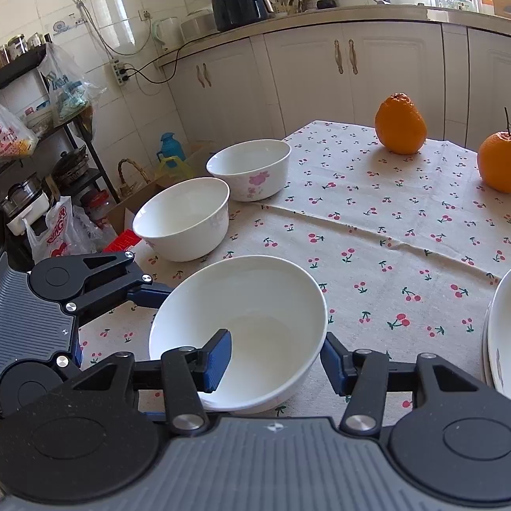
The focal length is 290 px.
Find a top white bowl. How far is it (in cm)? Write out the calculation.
Location: (257, 173)
Endpoints: (214, 176), (288, 165)
Apparent span = √((288 − 214)² + (176 − 165)²) = 75 px
True span ≈ 8.7 cm
Distance = focal length × true span ÷ apparent span = 290 × 8.7 ÷ 75 = 33.6 cm
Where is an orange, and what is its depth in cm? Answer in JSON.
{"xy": [399, 125], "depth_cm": 35.4}
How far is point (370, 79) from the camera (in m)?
0.873
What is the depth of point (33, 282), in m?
0.141
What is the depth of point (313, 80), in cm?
101.6
